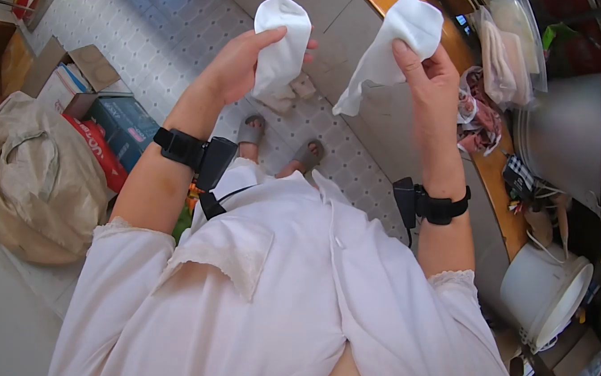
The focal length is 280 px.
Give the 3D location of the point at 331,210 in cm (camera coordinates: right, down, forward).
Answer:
(3.7, 2.7, 33.0)

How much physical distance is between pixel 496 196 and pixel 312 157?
93.2 centimetres

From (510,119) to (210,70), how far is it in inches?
24.83

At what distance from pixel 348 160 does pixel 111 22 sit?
153.3 cm

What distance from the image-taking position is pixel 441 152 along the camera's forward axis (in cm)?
28.7

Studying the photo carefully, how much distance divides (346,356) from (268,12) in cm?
40.5

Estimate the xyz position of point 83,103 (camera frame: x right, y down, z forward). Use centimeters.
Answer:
(-85.6, -34.3, 80.3)

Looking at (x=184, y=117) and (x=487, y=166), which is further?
(x=487, y=166)

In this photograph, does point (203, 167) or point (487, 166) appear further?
point (487, 166)

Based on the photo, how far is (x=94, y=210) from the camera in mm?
556

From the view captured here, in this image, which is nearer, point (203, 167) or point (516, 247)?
point (203, 167)

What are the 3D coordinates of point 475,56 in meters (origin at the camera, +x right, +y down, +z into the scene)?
(0.375, -0.276, 0.445)

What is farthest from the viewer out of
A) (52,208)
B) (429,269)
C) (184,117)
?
(52,208)

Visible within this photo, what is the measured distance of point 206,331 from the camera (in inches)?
6.05

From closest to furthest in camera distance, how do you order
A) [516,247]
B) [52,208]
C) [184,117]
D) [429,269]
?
1. [184,117]
2. [429,269]
3. [52,208]
4. [516,247]

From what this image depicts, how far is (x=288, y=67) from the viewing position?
38.6 cm

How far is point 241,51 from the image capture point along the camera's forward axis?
30.0 cm

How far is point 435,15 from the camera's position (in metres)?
0.229

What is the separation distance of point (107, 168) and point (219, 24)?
868 millimetres

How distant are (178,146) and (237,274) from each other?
0.612ft

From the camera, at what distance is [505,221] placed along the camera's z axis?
552 millimetres

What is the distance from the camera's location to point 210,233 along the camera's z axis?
0.223m

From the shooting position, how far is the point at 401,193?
360 millimetres
